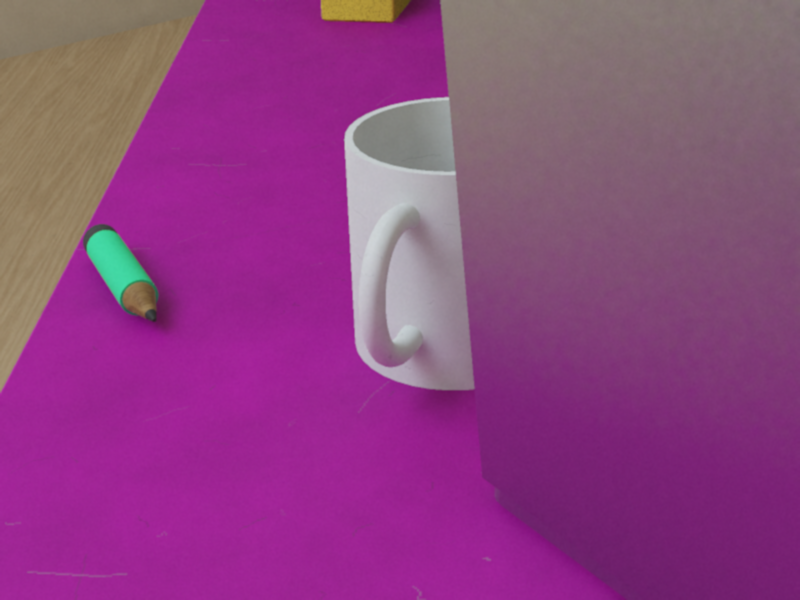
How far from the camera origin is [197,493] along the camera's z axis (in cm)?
46.1

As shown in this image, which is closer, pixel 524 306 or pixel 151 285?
pixel 524 306

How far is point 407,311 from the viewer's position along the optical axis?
50.6cm

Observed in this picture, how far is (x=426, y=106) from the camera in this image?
0.547 meters

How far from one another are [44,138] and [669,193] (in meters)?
3.126

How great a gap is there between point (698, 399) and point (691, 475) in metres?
0.026

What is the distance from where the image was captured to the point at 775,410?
31.3cm

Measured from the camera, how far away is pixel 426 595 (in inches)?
16.14

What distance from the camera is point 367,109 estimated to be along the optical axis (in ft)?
2.673

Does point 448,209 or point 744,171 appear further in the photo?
point 448,209

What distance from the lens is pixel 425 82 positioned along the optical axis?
0.858m

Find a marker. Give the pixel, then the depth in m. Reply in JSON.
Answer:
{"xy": [121, 271], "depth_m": 0.584}

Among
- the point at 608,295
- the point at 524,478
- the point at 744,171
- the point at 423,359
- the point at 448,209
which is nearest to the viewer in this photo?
the point at 744,171

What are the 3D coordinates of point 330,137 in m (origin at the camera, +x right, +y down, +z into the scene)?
(-0.042, -0.097, 0.773)

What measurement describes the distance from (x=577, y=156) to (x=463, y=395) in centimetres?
19.2

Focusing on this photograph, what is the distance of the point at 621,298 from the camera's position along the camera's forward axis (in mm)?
347

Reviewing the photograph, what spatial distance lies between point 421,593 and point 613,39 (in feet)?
0.625

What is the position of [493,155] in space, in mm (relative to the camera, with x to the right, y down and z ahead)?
(27, -41, 370)
